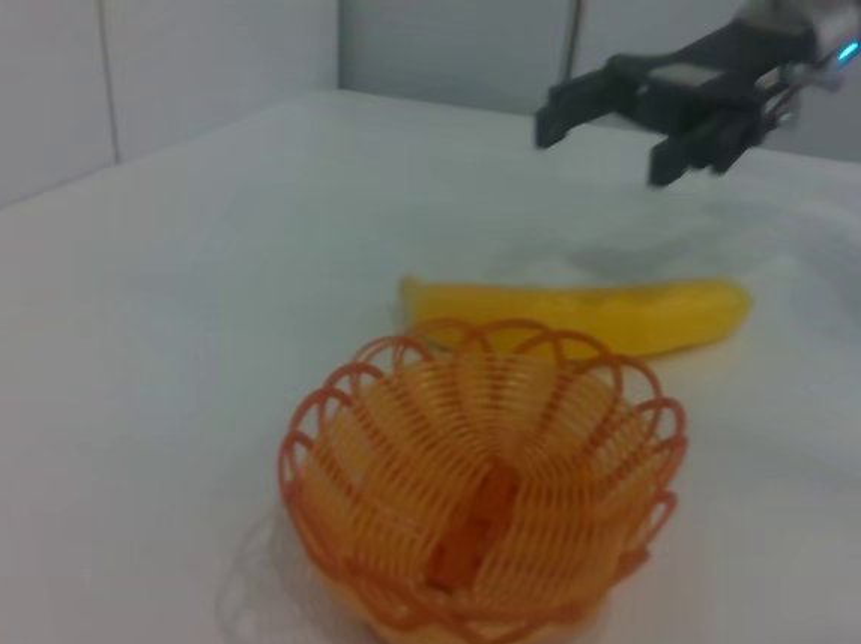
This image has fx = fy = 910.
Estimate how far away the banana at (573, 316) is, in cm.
47.5
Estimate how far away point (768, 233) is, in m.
0.640
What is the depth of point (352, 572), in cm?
27.5
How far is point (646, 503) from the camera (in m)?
0.307
